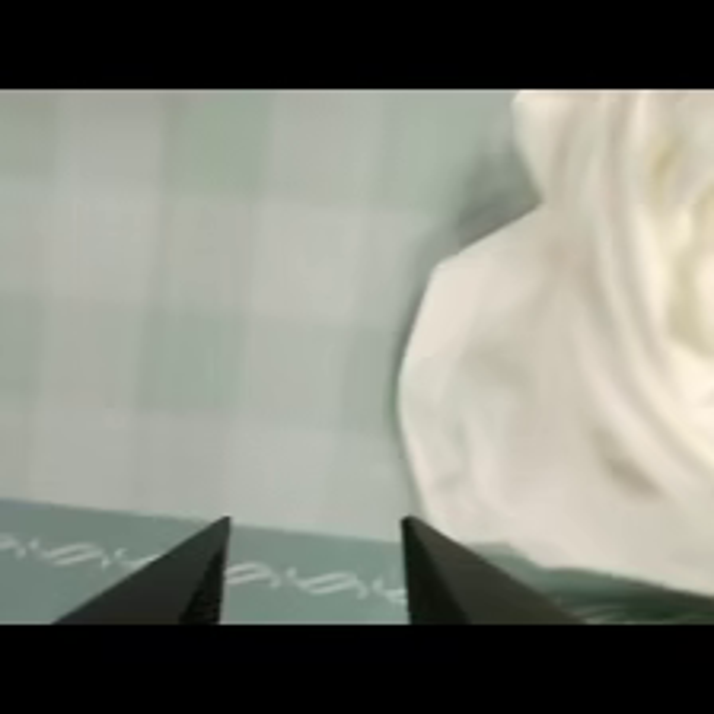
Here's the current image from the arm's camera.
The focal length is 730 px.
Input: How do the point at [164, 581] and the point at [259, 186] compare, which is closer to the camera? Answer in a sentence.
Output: The point at [164, 581] is in front.
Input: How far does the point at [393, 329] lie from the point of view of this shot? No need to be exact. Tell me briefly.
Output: Depth: 29 cm.
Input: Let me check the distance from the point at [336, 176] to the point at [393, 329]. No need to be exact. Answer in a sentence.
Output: The distance is about 6 cm.
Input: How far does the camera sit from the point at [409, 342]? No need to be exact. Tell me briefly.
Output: 29 cm.
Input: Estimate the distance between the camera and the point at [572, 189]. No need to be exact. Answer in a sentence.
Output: It's roughly 27 cm from the lens.
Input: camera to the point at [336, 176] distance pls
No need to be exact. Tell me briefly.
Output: Close to 27 cm.
